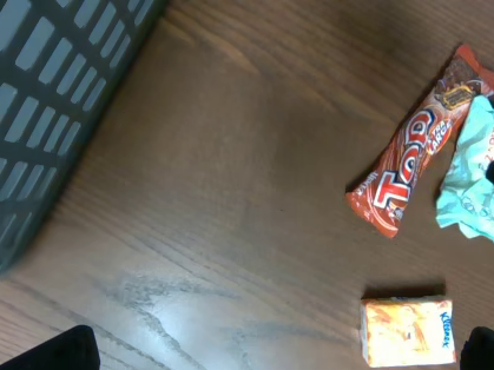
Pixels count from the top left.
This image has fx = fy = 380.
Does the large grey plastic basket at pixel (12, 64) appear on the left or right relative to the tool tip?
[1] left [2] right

[1] left

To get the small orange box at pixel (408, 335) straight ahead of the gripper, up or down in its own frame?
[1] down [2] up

[1] down

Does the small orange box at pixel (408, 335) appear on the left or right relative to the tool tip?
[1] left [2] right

[2] right

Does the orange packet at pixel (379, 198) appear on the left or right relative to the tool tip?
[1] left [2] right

[2] right

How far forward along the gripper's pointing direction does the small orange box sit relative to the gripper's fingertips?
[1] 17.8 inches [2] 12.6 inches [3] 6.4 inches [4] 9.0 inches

[3] 6.4 inches

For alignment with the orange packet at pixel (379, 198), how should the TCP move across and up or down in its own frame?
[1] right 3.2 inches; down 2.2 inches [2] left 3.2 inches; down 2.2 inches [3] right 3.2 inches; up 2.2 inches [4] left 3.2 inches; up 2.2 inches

[1] right 3.2 inches; down 2.2 inches

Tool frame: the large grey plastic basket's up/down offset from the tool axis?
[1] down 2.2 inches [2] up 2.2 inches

[2] up 2.2 inches

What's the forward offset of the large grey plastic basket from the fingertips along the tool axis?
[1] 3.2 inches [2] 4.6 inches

[2] 4.6 inches

